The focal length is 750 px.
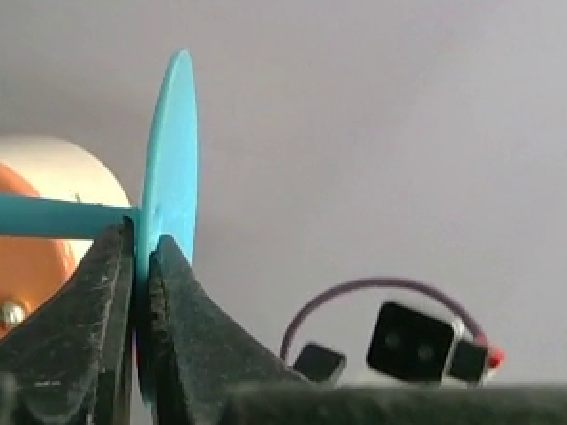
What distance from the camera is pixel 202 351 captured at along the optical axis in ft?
0.27

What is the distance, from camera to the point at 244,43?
0.68 metres

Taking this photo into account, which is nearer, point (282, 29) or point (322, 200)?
point (282, 29)

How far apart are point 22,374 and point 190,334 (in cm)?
2.2

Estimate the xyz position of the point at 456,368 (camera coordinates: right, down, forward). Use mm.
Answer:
(89, 81, 430)

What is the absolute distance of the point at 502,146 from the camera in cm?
69.1

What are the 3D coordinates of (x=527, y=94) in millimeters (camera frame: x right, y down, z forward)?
(204, -102, 673)

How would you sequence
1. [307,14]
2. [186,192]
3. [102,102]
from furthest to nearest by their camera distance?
[102,102] > [307,14] > [186,192]

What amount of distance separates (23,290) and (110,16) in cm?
31.1

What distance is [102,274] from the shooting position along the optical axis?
0.11 meters

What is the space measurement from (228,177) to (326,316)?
0.549ft

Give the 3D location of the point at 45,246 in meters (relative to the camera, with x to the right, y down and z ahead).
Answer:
(-0.156, 0.023, 0.479)

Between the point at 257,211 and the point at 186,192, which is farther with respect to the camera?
the point at 257,211

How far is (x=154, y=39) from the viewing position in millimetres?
688

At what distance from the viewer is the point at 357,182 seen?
71.7cm

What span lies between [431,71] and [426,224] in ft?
0.47

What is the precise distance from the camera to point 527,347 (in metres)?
0.76

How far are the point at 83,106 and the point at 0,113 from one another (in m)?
0.09

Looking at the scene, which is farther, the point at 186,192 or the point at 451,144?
the point at 451,144

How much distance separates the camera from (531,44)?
65.7cm

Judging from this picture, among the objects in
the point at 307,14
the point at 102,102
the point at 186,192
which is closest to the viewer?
the point at 186,192

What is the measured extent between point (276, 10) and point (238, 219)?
0.20m

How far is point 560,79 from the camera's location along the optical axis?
0.67 metres
